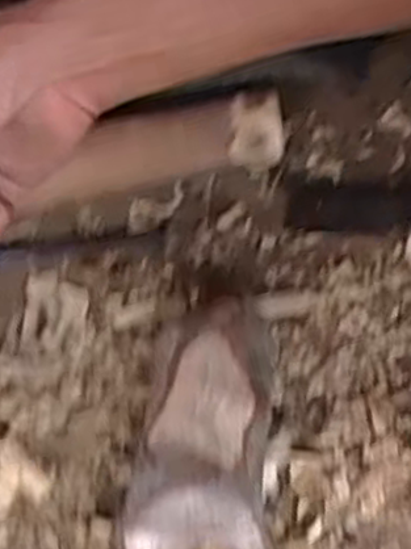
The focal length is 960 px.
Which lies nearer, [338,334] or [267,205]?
[338,334]

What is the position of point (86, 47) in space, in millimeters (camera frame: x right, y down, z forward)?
(-52, -100, 443)

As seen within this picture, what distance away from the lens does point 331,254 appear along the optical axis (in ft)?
2.297

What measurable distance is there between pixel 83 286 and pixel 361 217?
0.684ft

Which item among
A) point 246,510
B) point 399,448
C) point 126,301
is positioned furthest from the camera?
point 126,301

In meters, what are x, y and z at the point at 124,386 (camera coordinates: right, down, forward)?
(-0.055, 0.077, 0.661)

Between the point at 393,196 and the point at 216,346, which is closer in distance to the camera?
the point at 216,346

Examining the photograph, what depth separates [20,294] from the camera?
0.746 meters

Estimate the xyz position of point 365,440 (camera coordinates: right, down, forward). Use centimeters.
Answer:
(10.4, 10.8, 61.2)

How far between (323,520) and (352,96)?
356 mm

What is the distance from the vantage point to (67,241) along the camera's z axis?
737mm

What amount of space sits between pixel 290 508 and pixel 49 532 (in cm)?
15.4

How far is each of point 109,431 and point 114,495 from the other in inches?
1.98

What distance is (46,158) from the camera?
485 mm

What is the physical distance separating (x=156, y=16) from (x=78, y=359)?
0.998ft

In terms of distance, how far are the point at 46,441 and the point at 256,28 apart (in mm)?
322

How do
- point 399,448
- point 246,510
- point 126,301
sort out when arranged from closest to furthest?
point 246,510 < point 399,448 < point 126,301

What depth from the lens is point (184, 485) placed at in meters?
0.544

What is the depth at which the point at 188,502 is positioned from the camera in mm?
545

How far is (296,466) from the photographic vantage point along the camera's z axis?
606mm

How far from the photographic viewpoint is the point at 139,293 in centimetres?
69.9

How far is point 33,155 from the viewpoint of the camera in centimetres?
48.2
